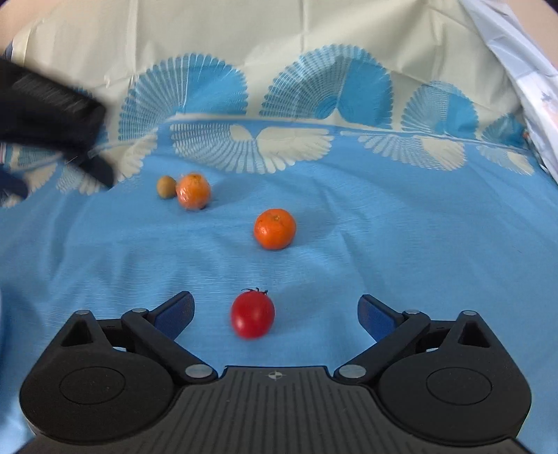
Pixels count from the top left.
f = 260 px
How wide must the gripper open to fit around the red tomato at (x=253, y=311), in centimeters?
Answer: Just about 2.9 centimeters.
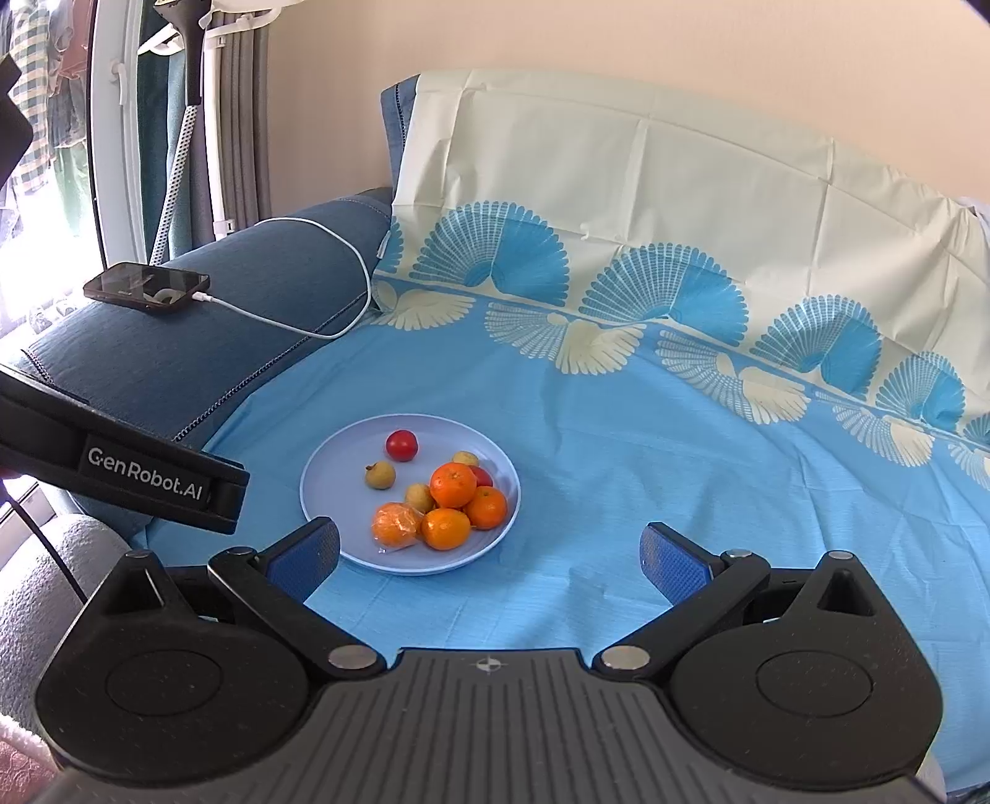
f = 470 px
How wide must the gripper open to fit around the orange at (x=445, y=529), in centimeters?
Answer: Just about 4.0 centimeters.
